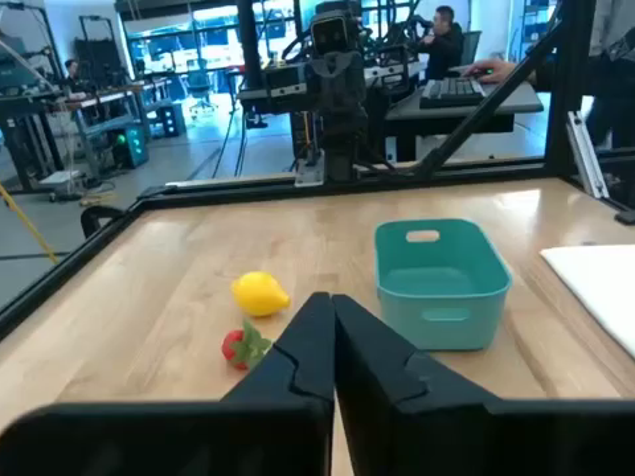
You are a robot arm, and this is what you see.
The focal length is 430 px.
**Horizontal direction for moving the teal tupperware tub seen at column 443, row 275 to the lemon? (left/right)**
left

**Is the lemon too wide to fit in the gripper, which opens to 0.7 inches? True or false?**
true

